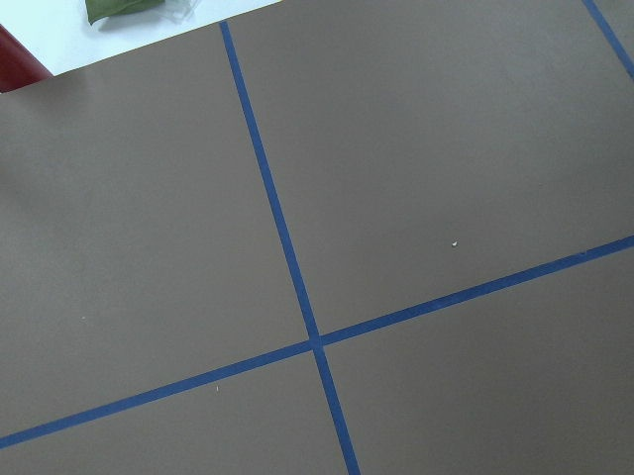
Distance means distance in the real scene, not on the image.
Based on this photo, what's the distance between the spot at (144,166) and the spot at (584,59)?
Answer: approx. 49.0 centimeters
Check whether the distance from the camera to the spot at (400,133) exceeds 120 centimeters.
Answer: no
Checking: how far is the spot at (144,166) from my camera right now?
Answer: approx. 50.8 centimeters
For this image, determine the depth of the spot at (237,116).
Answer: approx. 51.5 centimeters
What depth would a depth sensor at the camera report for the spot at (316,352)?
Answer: approx. 43.0 centimeters
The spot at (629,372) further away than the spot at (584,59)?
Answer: no
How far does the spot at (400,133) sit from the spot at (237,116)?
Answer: approx. 18.1 centimeters
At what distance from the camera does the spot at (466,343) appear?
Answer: approx. 41.7 centimeters
